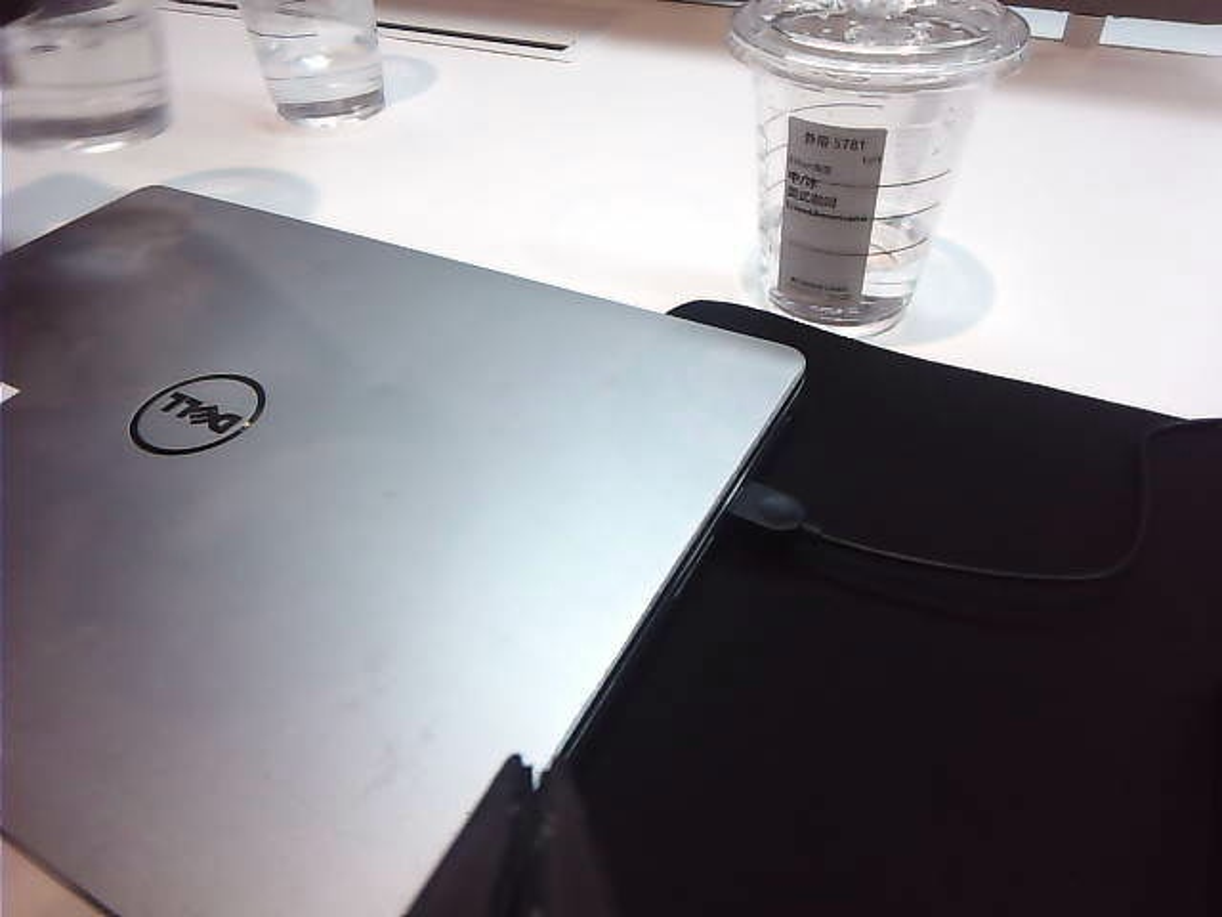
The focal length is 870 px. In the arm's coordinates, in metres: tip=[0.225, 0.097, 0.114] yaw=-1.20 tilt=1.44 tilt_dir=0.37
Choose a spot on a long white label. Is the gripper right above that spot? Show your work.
Long white label: pixel (839, 191)
Going straight down, the gripper lands: below the image
Error right in the image ≈ 0.076 m
Error up in the image ≈ 0.231 m
Image right, in the arm's axes = (cos(yaw), sin(yaw)) = (cos(-1.20), sin(-1.20)) = (0.362, -0.932)
Image up, in the arm's axes = (-sin(yaw), cos(yaw)) = (0.932, 0.362)
Move = error right × image right + error up × image up = 0.076 × (0.362, -0.932) + 0.231 × (0.932, 0.362) = (0.243, 0.013) m
Target = tip + move = (0.225, 0.097) + (0.243, 0.013) = (0.468, 0.110) m
Distance to move = √(0.243² + 0.013²) = 0.243 m
Lined up (within 0.02 m)? 0.243 ≥ 0.02, so no
